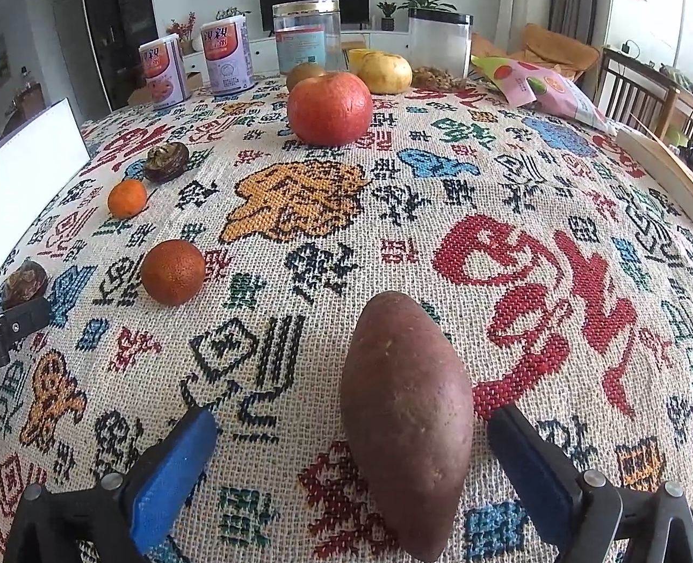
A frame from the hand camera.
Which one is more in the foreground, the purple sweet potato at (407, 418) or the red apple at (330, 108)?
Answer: purple sweet potato
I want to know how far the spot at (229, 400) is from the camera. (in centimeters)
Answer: 11
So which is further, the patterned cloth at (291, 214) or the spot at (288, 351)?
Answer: patterned cloth at (291, 214)
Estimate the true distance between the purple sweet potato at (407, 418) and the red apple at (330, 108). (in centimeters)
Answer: 21
